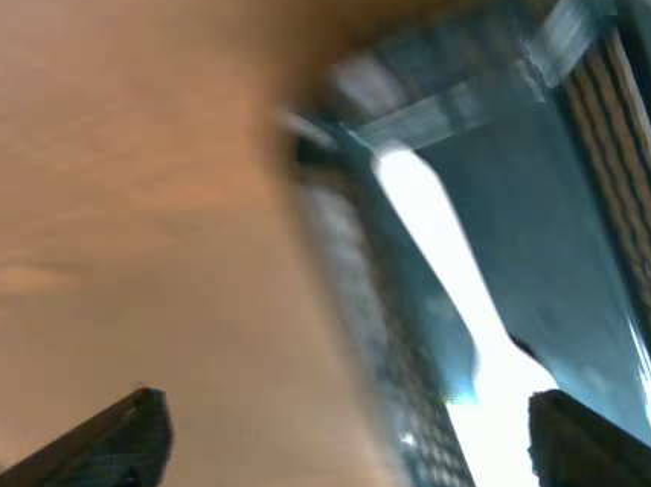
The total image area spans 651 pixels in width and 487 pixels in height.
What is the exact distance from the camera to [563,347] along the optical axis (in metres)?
0.25

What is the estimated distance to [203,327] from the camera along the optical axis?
290 mm

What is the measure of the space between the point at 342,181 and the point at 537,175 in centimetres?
9.8

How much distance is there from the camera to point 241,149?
276 mm

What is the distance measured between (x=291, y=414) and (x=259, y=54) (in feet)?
0.66

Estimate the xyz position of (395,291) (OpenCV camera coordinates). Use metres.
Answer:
(0.037, 0.025, 0.263)

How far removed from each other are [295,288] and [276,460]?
102 mm

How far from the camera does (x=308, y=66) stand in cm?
26.3

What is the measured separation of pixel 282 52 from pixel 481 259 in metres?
0.15

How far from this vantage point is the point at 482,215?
249mm

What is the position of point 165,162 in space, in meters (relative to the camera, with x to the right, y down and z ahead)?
(-0.092, -0.047, 0.286)

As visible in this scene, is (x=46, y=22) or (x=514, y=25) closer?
(x=514, y=25)

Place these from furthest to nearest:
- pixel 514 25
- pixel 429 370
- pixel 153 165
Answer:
pixel 153 165
pixel 429 370
pixel 514 25

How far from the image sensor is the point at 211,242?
28.4 cm

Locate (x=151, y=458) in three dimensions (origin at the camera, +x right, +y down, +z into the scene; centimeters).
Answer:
(-3.4, 4.2, 9.8)

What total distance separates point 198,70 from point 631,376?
0.914ft

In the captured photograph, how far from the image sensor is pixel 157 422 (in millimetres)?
99

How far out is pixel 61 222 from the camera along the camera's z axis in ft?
1.00

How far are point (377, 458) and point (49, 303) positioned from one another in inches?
8.66

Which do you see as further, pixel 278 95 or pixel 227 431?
pixel 227 431

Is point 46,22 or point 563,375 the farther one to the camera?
point 46,22

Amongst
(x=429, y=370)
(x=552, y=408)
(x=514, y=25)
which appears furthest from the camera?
(x=429, y=370)

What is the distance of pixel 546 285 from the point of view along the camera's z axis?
0.24 metres
